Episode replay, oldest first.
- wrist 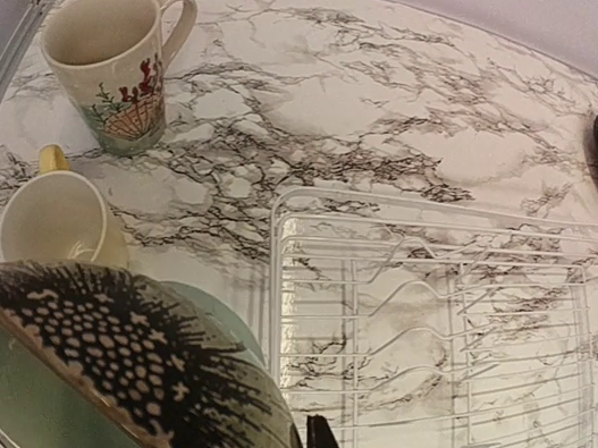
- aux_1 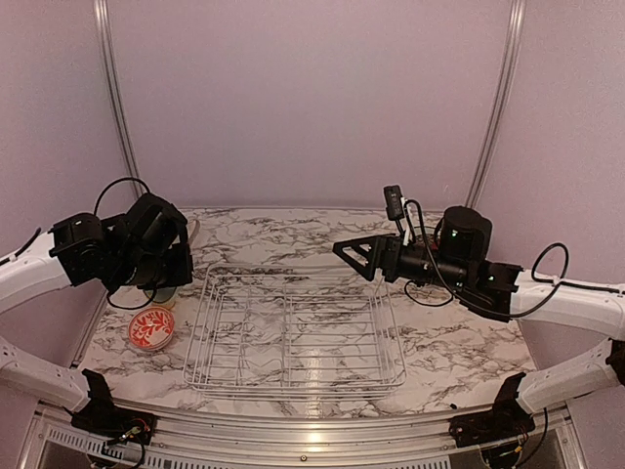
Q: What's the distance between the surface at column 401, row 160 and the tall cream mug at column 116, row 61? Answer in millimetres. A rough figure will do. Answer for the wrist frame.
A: 291
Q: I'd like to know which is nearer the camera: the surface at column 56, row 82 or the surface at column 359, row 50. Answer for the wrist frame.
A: surface at column 56, row 82
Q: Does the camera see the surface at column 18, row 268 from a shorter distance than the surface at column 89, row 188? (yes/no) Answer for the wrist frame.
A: Yes
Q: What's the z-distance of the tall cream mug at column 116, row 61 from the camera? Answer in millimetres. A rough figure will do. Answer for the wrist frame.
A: 219
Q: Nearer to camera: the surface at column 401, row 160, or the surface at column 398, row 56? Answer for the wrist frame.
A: surface at column 401, row 160
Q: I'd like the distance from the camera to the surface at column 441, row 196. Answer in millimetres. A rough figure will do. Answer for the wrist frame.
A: 389
